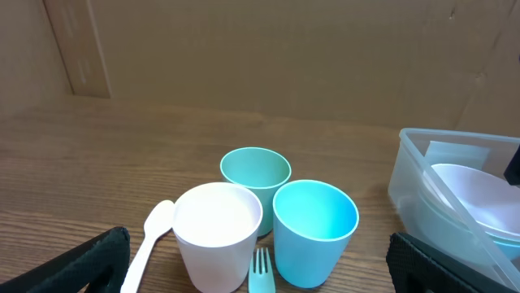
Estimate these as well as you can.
Give me the in-plane correction for aiming the gripper at the light blue fork seen at (261, 281). -> 0.1 cm to the right, 15.6 cm down
Is the separation between the teal cup seen at (255, 168) and the tool tip below 31 cm? (yes/no) -> Yes
Tell me how much farther the gripper must advance to line up with the container seen at (439, 222). -> 12.4 cm
Check: the container seen at (439, 222) lies to the left of the end effector? (yes/no) -> No
What's the camera depth reading for the light blue fork seen at (261, 281)? -> 25.4 cm
